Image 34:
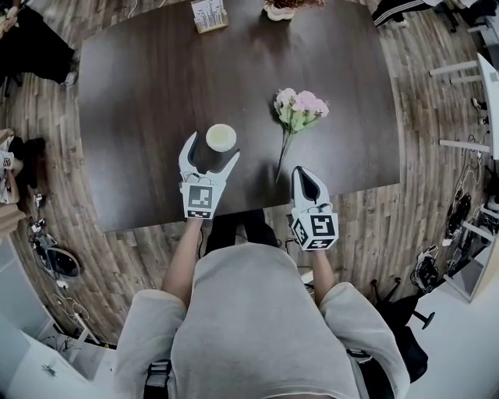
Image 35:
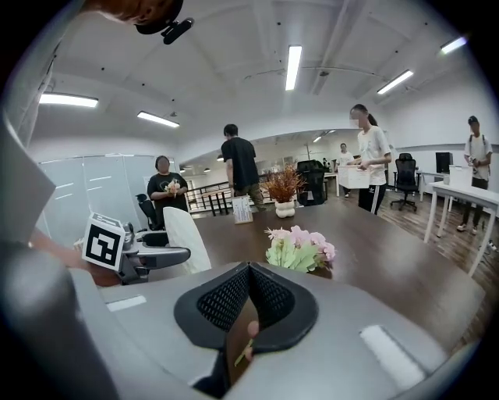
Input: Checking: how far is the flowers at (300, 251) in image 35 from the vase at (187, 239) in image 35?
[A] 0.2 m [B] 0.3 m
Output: A
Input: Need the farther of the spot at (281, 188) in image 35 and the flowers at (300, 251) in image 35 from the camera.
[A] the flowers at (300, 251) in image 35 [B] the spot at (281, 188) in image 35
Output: B
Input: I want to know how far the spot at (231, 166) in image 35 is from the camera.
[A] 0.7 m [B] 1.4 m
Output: B
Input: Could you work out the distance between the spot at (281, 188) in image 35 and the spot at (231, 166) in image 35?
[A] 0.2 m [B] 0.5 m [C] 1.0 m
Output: C
